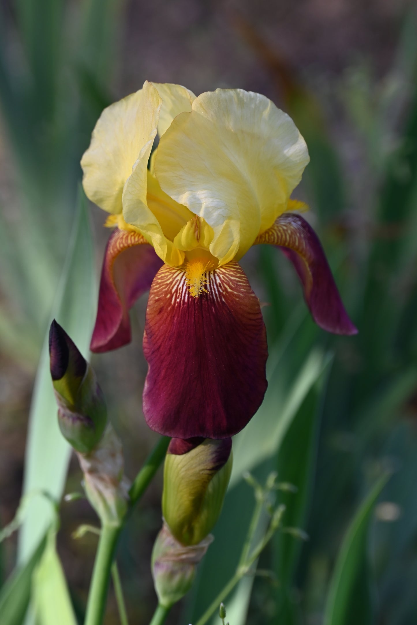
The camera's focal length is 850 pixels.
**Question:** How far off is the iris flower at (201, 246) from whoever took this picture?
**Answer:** Roughly 32.3 cm.

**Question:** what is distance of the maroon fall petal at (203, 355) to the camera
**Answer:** Roughly 29.4 cm.

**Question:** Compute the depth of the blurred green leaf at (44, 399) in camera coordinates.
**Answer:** Roughly 41.7 cm.

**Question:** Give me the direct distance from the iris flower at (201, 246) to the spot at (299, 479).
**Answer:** Roughly 17.4 cm.

